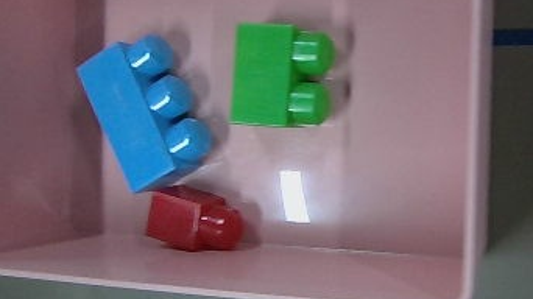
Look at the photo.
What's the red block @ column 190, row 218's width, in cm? 3.9 cm
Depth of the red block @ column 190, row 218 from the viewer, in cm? 46.4 cm
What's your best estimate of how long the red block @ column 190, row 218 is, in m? 0.060 m
